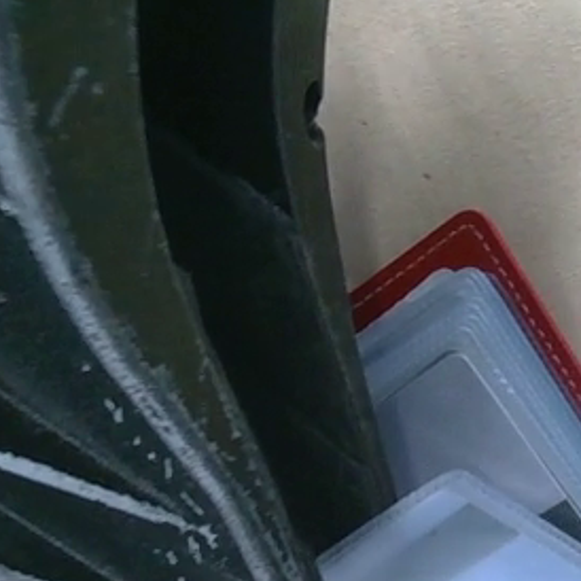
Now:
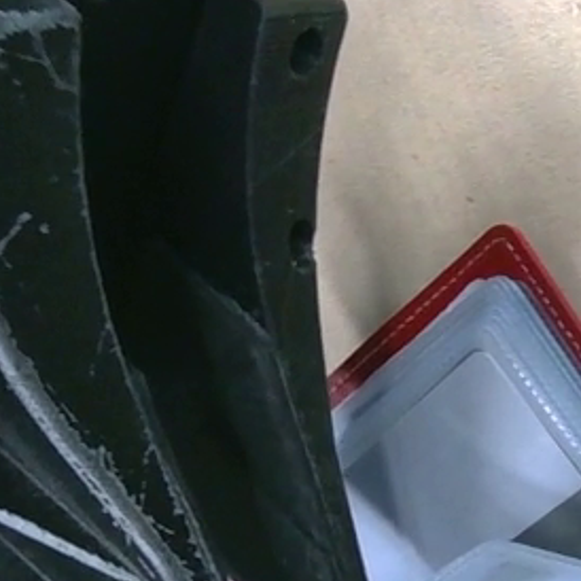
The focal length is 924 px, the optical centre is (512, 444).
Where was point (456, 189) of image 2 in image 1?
[412, 164]
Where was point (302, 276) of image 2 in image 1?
moved
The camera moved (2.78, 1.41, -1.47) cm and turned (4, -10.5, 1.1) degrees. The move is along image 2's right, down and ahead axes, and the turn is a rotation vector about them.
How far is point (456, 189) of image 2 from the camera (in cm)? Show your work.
Match in image 1: (412, 164)
Lens distortion: small
With the camera's turn undone = (412, 164) rotated by (-4, 10.5, -1.1) degrees = (578, 234)
Disparity in x = 578 − 456 = 122 px
Pixels from centre = 578 − 512 = 66 px
Depth = (focal length × move right − pixels from centre × move ahead) ÷ disparity = (924 × 2.78 − 66 × (-1.47)) ÷ 122 = (2568.72 − (-97.02)) ÷ 122 = 2665.74 ÷ 122 = 21.9 cm
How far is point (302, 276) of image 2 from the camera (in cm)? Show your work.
Match in image 1: it moved, so can't triangulate
Depth ≈ 16.5 cm
